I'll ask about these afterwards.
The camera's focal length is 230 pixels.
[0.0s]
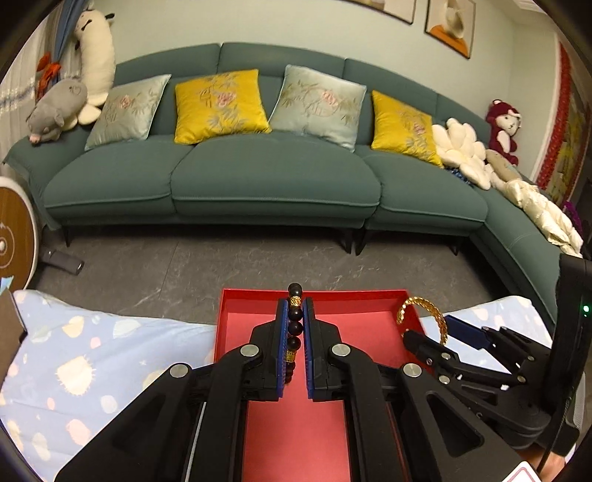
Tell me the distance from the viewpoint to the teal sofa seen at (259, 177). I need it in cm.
66.4cm
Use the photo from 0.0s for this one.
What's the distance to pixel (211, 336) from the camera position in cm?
24.9cm
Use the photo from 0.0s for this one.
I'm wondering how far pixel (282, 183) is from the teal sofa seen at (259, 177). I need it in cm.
7.5cm
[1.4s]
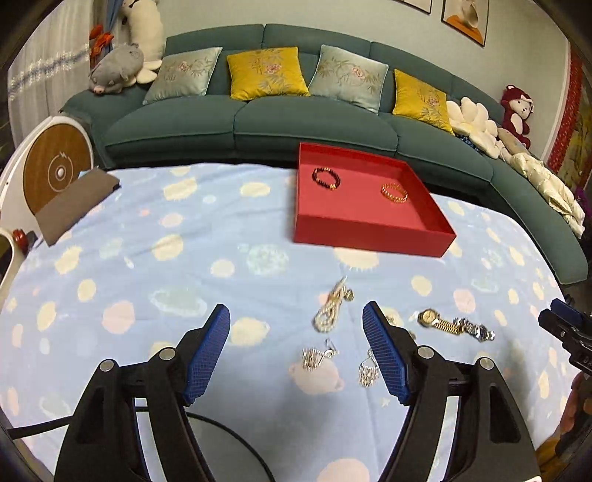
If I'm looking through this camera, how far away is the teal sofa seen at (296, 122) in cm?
81.6cm
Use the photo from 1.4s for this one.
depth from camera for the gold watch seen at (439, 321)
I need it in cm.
23.5cm
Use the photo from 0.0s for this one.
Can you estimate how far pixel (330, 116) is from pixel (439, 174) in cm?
57.5cm
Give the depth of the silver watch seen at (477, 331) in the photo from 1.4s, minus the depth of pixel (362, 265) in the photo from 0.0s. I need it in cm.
-73.2cm
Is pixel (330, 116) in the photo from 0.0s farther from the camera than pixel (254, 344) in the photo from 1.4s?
yep
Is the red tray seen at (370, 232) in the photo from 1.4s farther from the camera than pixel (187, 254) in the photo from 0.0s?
nope
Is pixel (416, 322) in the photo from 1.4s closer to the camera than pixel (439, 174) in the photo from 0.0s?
yep
